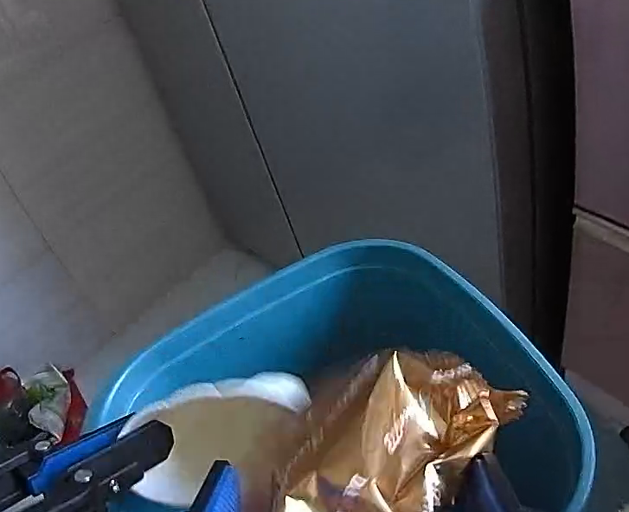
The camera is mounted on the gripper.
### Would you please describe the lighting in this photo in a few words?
Rather dim indoor light

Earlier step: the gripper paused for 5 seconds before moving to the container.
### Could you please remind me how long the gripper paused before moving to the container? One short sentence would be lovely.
The gripper paused for 5 seconds.

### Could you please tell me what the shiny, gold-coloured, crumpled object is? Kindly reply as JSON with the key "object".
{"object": "wrapper"}

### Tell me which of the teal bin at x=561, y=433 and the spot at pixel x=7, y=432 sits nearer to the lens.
the teal bin at x=561, y=433

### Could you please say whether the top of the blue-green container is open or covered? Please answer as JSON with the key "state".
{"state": "open"}

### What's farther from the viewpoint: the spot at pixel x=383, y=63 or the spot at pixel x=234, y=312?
the spot at pixel x=383, y=63

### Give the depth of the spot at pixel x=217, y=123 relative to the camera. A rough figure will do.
roughly 105 cm

